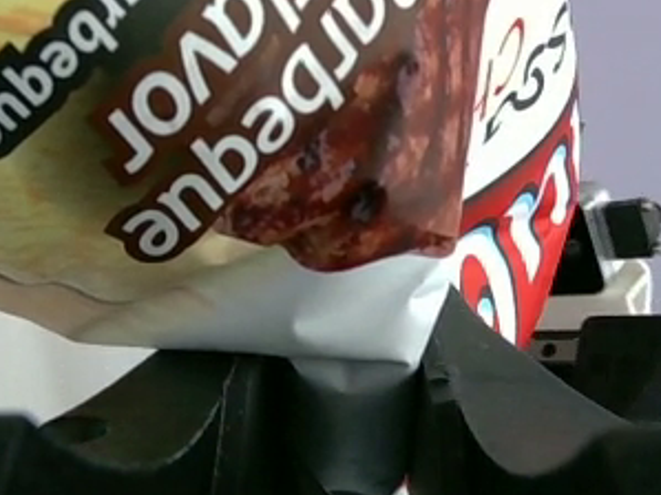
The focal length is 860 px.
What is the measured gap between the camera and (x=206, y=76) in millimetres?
75

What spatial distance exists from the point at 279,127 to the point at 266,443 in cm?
3.3

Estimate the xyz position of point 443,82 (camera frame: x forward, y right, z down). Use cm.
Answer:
(8.6, 1.1, -1.7)

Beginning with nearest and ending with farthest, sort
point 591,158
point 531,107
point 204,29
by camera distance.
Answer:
point 204,29 < point 531,107 < point 591,158

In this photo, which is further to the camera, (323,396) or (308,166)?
(323,396)

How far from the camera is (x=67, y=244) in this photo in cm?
8.1

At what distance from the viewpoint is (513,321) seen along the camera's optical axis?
0.487 feet

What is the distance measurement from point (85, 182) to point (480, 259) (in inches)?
2.87

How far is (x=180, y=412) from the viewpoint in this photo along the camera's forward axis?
8.3cm

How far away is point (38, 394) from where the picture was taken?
1.407 ft

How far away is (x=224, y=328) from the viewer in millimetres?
92

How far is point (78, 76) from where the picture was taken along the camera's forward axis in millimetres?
71

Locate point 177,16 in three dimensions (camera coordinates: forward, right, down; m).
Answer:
(0.071, -0.013, -0.019)

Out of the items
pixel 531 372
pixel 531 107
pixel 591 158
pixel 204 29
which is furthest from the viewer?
pixel 591 158

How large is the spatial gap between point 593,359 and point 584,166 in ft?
1.59

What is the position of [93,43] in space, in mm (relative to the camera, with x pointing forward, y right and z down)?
(70, -19, -17)

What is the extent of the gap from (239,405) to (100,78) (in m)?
0.04

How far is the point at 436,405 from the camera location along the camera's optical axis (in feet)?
0.28

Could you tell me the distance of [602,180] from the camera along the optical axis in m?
0.75

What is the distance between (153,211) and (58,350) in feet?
1.30

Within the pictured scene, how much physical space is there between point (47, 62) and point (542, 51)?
0.08 metres

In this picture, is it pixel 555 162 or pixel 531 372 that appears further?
pixel 555 162

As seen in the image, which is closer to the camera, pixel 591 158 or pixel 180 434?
pixel 180 434
